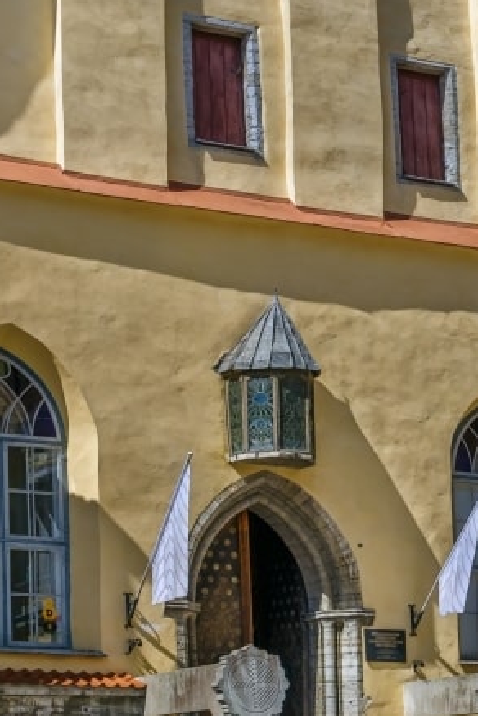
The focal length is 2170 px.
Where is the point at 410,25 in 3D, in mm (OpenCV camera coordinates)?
(1842, -3574, 23187)

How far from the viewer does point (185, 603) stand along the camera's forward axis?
66.3 ft

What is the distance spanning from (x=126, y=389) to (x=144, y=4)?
12.9 feet

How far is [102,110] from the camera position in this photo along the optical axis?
2083 cm

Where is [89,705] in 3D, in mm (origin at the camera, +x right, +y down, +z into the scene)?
(-1316, 3044, 19309)

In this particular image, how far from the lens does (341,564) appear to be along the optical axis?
21.3 m

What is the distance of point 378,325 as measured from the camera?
2185 cm

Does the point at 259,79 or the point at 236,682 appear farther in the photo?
the point at 259,79

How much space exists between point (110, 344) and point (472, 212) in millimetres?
4922

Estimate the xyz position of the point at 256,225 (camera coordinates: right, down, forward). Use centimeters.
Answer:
(17, -130, 2127)

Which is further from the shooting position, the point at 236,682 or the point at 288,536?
the point at 288,536

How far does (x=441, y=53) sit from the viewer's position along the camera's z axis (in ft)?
76.6

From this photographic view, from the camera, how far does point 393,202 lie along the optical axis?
74.0 feet

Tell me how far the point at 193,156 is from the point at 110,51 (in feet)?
4.43

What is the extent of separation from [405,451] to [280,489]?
1.46 meters

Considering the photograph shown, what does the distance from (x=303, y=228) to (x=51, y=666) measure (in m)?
5.06

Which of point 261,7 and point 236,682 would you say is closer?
point 236,682

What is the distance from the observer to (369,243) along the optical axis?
22.0 m

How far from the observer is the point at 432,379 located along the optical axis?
22.1 meters

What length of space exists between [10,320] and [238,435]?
249cm

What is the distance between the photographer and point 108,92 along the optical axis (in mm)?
20909
